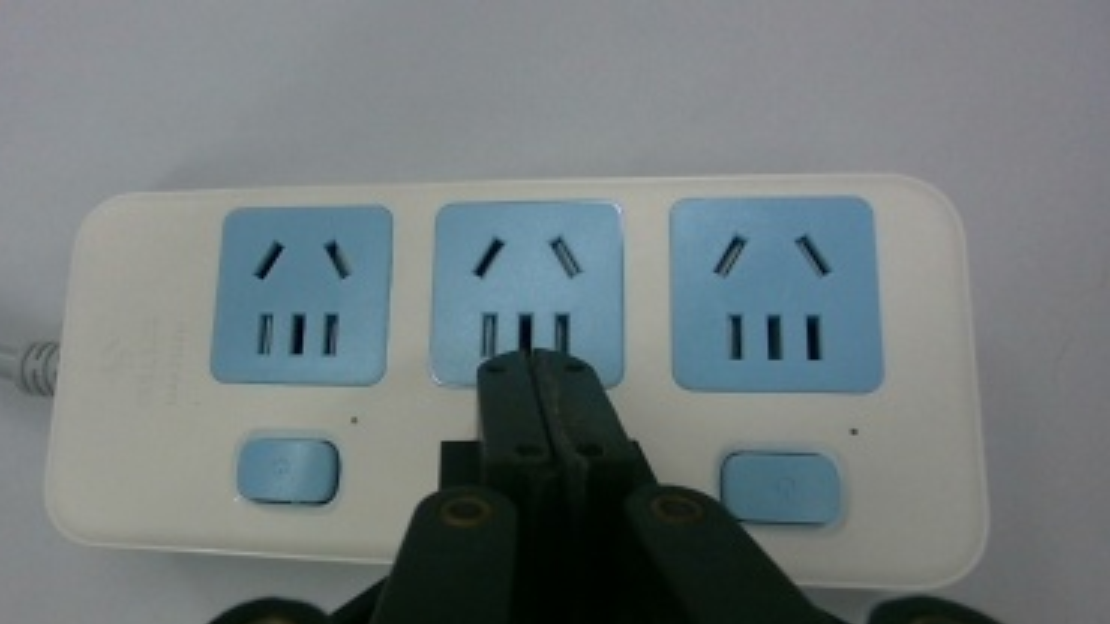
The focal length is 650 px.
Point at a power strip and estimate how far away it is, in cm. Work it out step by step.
Location: (289, 313)
Opposite edges: (61, 382), (976, 382)
Apparent size = 976 - 61 = 915 px
True size ≈ 16.4 cm
Depth = focal length · true size / apparent size = 650 · 16.4 / 915 = 11.7 cm
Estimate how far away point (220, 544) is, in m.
0.117
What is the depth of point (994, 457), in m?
0.133
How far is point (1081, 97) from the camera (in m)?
0.143
